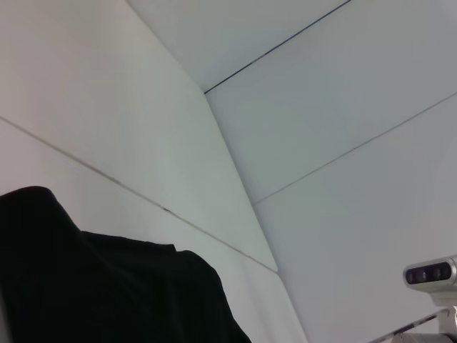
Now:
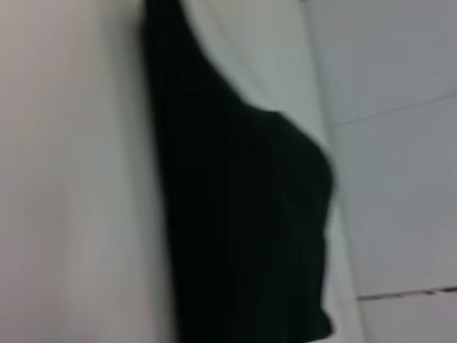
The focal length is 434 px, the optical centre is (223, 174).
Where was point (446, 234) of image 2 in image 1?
[381, 280]
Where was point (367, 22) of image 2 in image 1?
[260, 102]
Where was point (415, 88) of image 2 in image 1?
[317, 152]
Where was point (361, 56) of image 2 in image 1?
[264, 133]
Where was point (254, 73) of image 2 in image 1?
[158, 204]
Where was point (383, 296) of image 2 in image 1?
out of view
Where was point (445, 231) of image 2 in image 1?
[380, 278]
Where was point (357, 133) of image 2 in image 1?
[279, 204]
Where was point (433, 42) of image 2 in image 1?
[320, 108]
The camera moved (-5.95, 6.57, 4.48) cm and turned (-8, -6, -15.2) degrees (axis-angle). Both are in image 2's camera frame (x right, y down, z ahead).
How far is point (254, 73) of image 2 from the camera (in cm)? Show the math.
In image 1: (158, 204)
Lens distortion: small
Without the rotation = (158, 204) rotated by (8, 6, 15.2) degrees = (206, 132)
Shift in y = 132 − 73 = 59 px
Pixels from centre = 132 − 174 = -42 px
Depth = (focal length × move down − pixels from centre × move ahead) ÷ shift = (434 × 6.57 − (-42) × 4.48) ÷ 59 = (2851.38 − (-188.16)) ÷ 59 = 3039.54 ÷ 59 = 51.5 cm
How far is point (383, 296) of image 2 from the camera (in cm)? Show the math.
In image 1: out of view, so can't triangulate
Depth by eye ≈ 81.6 cm
